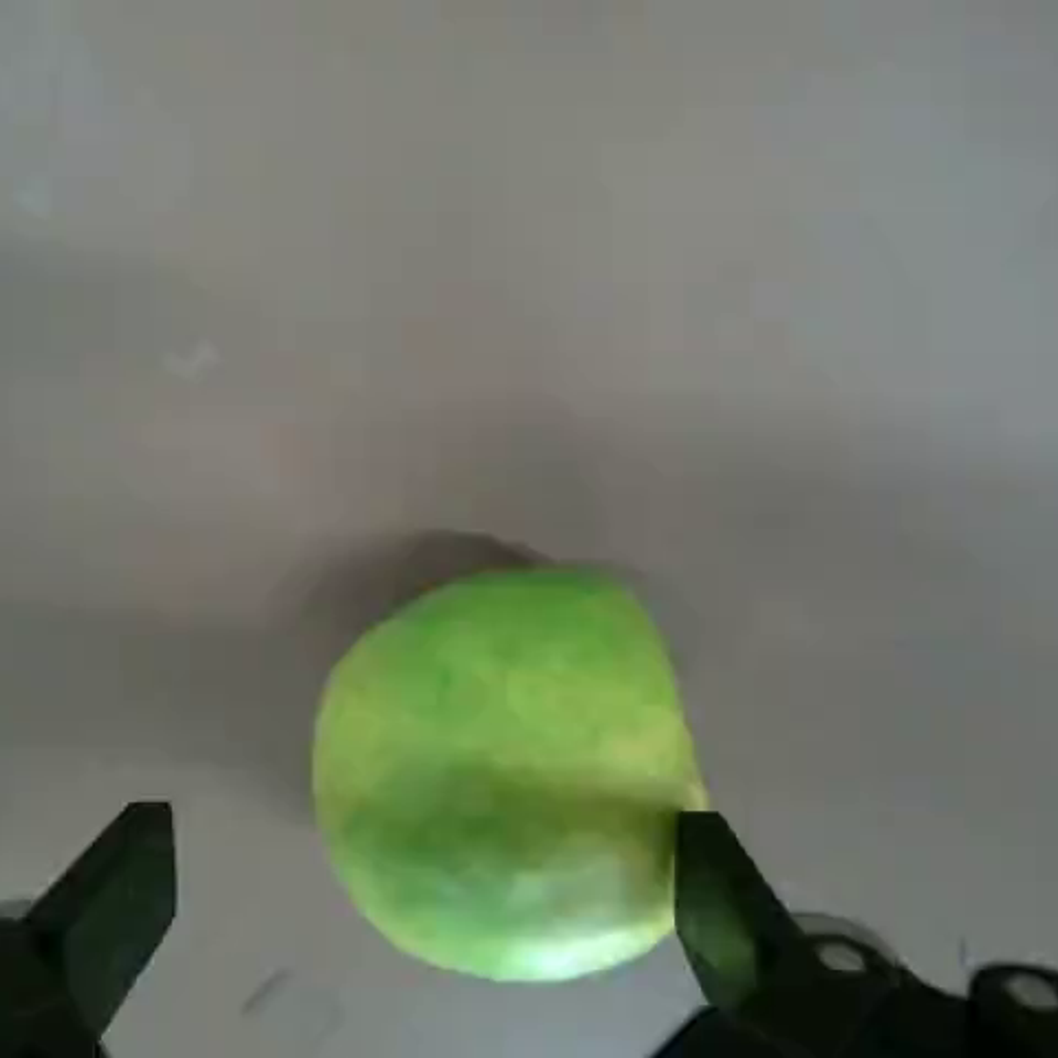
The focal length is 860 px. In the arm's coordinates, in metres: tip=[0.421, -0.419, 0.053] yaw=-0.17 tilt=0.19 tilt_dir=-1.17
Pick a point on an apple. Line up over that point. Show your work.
Apple: pixel (508, 768)
Where the gripper would land: (430, 818)
Error right in the image: about 0.013 m
Error up in the image: about 0.019 m
Image right, in the arm's axes = (cos(yaw), sin(yaw)) = (cos(-0.17), sin(-0.17)) = (0.986, -0.169)
Image up, in the arm's axes = (-sin(yaw), cos(yaw)) = (0.169, 0.986)
Move = error right * image right + error up * image up = 0.013 * (0.986, -0.169) + 0.019 * (0.169, 0.986) = (0.016, 0.017) m
Target = tip + move = (0.421, -0.419) + (0.016, 0.017) = (0.437, -0.402) m
Distance to move = sqrt(0.016^2 + 0.017^2) = 0.023 m
Lined up already (within 0.02 m)? 0.023 >= 0.02, so no
